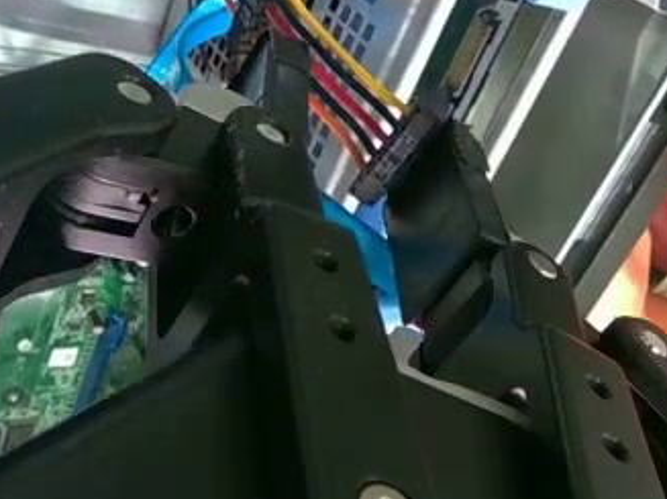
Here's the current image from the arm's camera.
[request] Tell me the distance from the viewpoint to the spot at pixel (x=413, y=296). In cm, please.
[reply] 14.0
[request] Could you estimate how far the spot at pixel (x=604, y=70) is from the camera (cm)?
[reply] 26.1
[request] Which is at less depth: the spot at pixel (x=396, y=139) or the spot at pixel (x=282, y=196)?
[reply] spot at pixel (x=282, y=196)
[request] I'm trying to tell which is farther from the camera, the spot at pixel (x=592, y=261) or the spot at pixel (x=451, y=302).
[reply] spot at pixel (x=592, y=261)
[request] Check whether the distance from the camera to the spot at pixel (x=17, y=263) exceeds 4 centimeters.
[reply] yes
